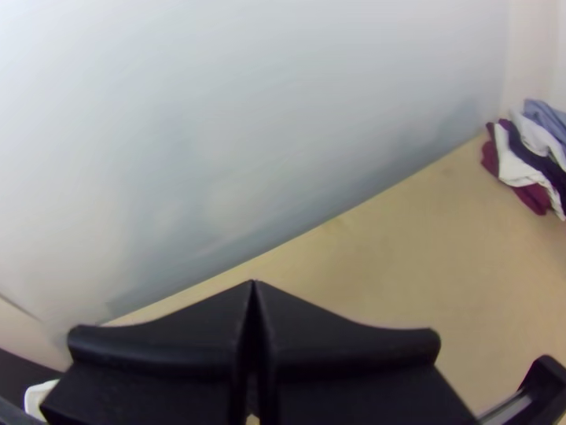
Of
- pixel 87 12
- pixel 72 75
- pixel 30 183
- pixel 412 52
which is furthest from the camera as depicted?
pixel 412 52

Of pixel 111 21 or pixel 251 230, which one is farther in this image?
pixel 251 230

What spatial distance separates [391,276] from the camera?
44.3cm

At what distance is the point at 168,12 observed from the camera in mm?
286

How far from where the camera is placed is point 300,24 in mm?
377

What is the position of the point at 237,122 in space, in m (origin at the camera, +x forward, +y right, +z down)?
(0.462, -0.080, -0.161)

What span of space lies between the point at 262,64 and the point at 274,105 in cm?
8.4

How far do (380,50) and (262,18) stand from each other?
0.850 feet

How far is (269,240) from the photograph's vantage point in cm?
71.7

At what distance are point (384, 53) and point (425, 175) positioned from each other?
0.924 feet

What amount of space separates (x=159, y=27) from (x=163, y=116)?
0.151m

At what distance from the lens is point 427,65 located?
52.6cm

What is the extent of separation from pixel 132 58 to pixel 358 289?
521mm

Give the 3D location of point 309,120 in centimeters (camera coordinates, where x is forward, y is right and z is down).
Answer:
(51.9, 5.5, -18.2)

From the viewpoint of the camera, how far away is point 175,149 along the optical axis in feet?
1.466

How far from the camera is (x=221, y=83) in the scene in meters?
0.401

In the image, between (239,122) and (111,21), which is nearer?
(111,21)

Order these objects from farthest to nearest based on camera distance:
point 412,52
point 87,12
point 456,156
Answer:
point 456,156 → point 412,52 → point 87,12

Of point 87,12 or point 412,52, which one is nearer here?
point 87,12

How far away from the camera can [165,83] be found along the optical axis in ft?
1.186

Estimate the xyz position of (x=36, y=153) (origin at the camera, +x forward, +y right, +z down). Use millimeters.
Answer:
(316, -420, -108)

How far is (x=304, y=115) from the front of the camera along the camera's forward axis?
1.664 ft

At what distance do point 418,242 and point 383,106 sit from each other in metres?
0.314
